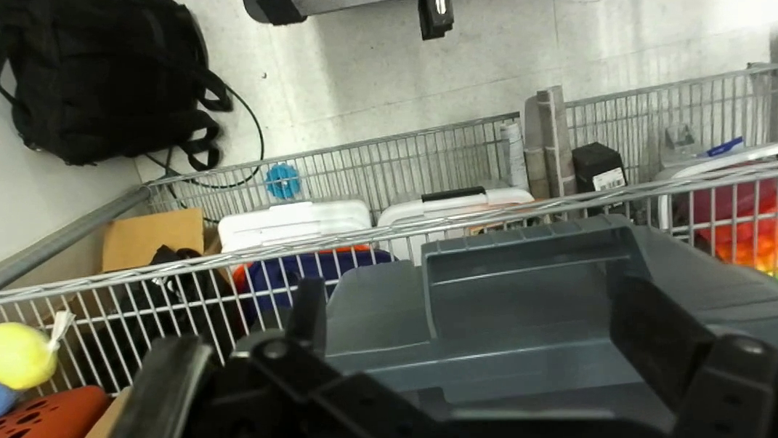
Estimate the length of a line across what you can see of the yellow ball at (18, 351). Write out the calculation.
Physical span ~ 6.7 cm
Opposite edges: (2, 384), (30, 328)
Apparent span = sqrt((30 - 2)**2 + (384 - 328)**2) = 63 px
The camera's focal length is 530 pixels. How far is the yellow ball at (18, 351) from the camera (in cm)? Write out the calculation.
Distance = focal length * physical span / apparent span = 530 * 6.7 / 63 = 56.4 cm
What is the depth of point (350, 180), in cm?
120.4
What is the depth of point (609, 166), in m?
0.99
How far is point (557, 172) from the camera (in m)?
1.05
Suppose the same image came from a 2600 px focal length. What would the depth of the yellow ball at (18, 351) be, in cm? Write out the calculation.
Distance = focal length * physical span / apparent span = 2600 * 6.7 / 63 = 276.5 cm
